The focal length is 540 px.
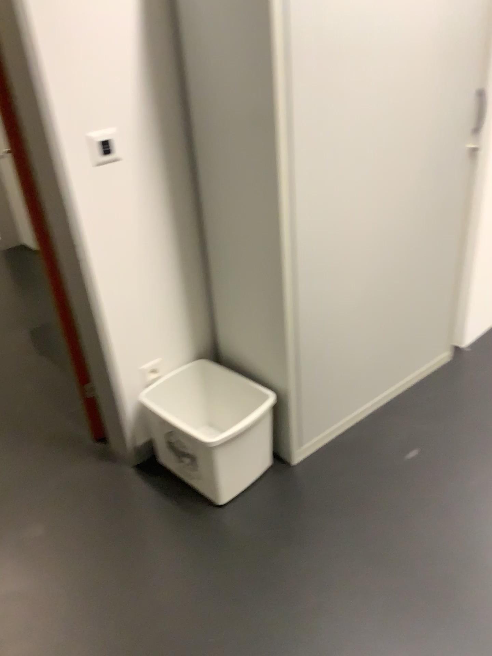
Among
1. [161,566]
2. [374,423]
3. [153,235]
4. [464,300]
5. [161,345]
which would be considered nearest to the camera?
[161,566]

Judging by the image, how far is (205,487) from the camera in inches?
71.5

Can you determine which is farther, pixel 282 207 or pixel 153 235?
pixel 153 235

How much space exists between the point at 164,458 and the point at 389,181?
4.05 ft

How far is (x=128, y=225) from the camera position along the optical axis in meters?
1.75

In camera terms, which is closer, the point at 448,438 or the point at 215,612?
the point at 215,612

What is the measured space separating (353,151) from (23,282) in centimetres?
289

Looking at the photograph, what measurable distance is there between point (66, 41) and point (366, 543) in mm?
1678

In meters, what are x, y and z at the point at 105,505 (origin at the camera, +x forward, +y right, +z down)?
(1.89, -0.49, 0.64)

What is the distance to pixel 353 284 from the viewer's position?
1.91 metres

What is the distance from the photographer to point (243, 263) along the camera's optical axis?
1700mm

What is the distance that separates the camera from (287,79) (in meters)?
1.40

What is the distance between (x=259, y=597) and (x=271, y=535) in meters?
0.21

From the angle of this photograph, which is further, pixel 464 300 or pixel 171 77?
pixel 464 300

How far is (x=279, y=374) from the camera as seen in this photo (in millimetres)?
1791

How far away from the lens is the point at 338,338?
1.96 m

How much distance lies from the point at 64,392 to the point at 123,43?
1559 mm

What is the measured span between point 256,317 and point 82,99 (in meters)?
0.82

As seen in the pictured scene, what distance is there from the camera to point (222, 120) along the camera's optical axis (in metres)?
1.52

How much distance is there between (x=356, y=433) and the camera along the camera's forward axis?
212 cm

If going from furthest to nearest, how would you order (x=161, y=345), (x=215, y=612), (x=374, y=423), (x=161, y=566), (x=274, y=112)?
1. (x=374, y=423)
2. (x=161, y=345)
3. (x=161, y=566)
4. (x=215, y=612)
5. (x=274, y=112)

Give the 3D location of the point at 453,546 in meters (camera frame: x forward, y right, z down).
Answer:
(1.64, 0.63, 0.68)

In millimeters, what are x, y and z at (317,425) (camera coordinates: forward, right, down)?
(2064, 278, 399)
